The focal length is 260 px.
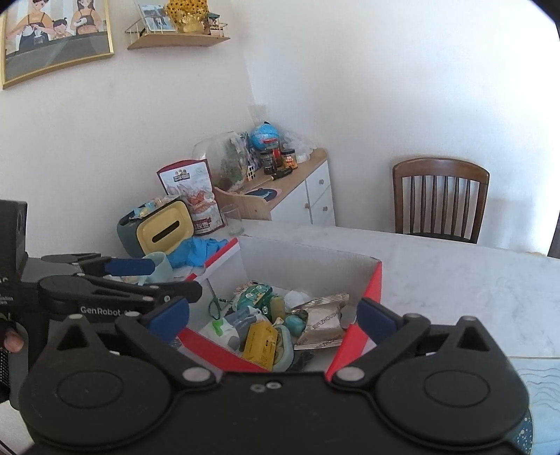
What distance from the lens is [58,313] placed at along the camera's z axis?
0.121 meters

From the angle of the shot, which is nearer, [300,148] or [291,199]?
[291,199]

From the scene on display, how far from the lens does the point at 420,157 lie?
3.301 feet

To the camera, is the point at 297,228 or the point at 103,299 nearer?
the point at 103,299

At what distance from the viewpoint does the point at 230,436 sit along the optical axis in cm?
3.8

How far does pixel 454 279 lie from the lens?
0.413m

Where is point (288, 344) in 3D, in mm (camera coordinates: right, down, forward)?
(19, 146, 340)

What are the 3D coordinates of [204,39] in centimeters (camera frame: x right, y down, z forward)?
(-28.1, -79.7, 78.8)

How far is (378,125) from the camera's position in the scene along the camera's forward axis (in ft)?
3.371

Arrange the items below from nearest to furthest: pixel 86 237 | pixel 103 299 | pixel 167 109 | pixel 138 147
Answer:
pixel 103 299
pixel 86 237
pixel 138 147
pixel 167 109

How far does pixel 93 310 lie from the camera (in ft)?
0.428

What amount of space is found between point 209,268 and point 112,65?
29.68 inches

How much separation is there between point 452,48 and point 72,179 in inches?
57.05

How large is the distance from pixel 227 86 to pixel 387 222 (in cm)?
103.6

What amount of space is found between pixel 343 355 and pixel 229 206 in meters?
0.569

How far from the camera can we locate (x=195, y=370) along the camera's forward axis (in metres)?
0.057

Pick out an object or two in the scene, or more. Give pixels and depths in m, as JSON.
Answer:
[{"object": "yellow box", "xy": [261, 341], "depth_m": 0.332}, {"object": "green patterned pouch", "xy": [254, 296], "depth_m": 0.413}, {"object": "crumpled foil packet", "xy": [324, 324], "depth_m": 0.357}, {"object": "red-and-white cardboard box", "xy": [308, 266], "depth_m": 0.440}, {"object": "wooden chair", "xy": [439, 200], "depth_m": 1.004}, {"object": "yellow-faced tissue holder", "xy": [165, 233], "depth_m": 0.669}]

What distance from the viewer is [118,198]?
721mm
